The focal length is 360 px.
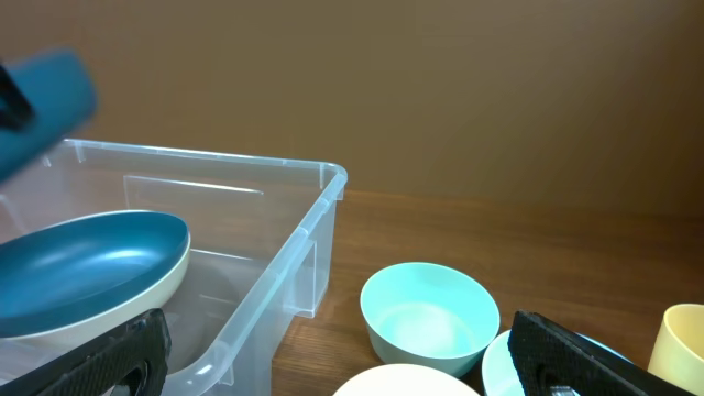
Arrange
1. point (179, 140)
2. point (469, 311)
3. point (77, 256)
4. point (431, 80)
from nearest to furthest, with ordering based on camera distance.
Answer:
point (469, 311) → point (77, 256) → point (431, 80) → point (179, 140)

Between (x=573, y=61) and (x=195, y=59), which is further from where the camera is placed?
(x=195, y=59)

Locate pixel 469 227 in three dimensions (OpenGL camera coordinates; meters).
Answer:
(0.180, -0.045, -0.532)

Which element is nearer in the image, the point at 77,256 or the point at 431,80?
the point at 77,256

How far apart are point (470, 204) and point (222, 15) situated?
49.9 cm

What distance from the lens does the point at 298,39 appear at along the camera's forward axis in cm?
54.9

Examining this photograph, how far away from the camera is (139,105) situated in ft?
2.086

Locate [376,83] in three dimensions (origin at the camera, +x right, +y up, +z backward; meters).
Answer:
(0.044, 0.179, -0.560)

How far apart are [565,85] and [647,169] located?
0.197 meters

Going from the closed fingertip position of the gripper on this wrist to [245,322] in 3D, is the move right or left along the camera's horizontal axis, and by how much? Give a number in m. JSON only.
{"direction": "left", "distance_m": 0.050}

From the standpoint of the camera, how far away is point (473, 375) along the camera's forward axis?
29.1cm

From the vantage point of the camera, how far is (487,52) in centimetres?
52.0

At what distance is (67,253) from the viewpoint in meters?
0.389

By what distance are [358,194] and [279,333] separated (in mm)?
348

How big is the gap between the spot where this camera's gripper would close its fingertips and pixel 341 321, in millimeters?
274

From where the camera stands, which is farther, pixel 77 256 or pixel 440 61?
pixel 440 61

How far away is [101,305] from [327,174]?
8.75 inches

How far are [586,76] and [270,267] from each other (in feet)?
1.776

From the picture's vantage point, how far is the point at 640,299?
0.391 metres

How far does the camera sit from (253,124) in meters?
0.620

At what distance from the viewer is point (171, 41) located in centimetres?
57.9

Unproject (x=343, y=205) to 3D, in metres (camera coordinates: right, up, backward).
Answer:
(-0.008, -0.014, -0.589)

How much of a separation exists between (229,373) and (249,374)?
0.078m

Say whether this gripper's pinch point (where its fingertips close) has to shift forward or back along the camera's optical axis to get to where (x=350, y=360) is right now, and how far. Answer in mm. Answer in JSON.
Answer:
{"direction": "forward", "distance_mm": 218}

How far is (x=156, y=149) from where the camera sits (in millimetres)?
416

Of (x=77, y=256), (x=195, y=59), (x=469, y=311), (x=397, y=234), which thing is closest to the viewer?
(x=469, y=311)

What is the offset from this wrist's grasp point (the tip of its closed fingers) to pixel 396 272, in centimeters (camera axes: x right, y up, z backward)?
(4.8, -4.0, -26.0)
